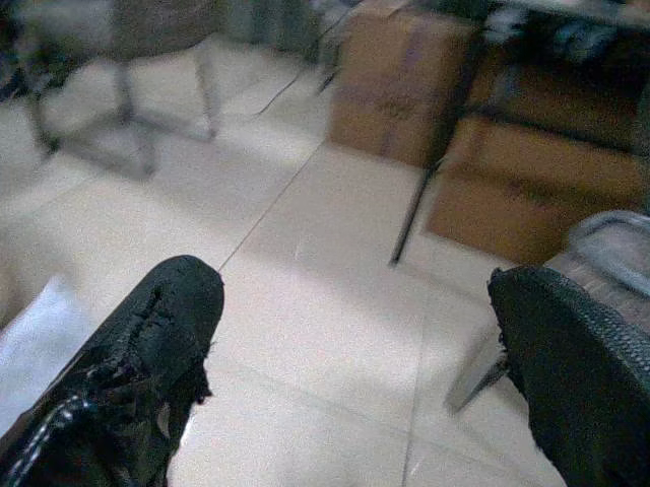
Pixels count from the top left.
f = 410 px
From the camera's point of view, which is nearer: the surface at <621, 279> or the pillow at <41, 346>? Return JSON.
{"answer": "pillow at <41, 346>"}
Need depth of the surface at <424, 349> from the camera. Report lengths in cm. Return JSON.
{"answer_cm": 94.6}
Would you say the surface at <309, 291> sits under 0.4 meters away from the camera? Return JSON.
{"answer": false}
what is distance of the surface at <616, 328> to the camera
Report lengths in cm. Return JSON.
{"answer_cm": 6.8}
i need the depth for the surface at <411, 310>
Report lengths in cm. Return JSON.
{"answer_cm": 103.0}
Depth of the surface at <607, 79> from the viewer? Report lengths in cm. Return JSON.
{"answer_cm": 88.8}
